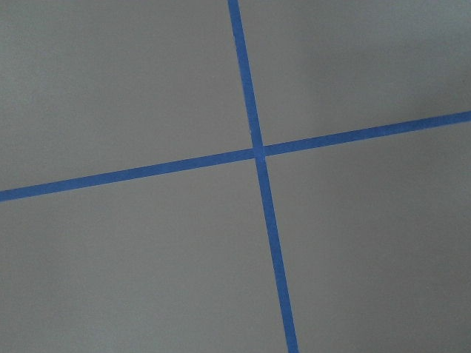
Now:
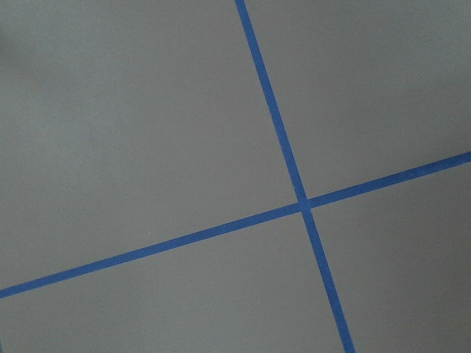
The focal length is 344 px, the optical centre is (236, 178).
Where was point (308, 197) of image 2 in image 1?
[264, 143]
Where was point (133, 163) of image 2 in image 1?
[69, 80]
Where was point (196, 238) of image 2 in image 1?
[134, 175]
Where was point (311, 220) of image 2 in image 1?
[264, 167]
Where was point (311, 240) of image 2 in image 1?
[261, 189]
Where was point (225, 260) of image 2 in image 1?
[165, 202]
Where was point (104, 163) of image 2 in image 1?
[32, 74]
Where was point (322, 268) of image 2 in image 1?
[269, 220]
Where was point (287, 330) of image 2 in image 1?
[223, 283]
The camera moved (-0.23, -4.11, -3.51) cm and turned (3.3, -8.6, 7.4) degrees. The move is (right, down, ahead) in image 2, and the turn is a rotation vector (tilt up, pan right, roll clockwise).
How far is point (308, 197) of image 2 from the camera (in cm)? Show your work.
In image 1: (264, 143)
Lens distortion: small
Corrected for the turn = (264, 143) rotated by (-3.3, 8.6, -7.4) degrees = (313, 156)
Parallax in y = 156 - 197 = -41 px
Pixels from centre = 156 - 178 = -22 px
Depth = (focal length * move down - pixels from centre * move ahead) / parallax = (344 * (-4.11) - (-22) * (-3.51)) / (-41) = (-1413.84 - 77.22) / (-41) = -1491.06 / (-41) = 36.4 cm
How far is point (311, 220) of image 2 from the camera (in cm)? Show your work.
In image 1: (264, 167)
Lens distortion: small
Corrected for the turn = (264, 167) rotated by (-3.3, 8.6, -7.4) degrees = (316, 180)
Parallax in y = 180 - 220 = -40 px
Pixels from centre = 180 - 178 = 2 px
Depth = (focal length * move down - pixels from centre * move ahead) / parallax = (344 * (-4.11) - 2 * (-3.51)) / (-40) = (-1413.84 - (-7.02)) / (-40) = -1406.82 / (-40) = 35.2 cm
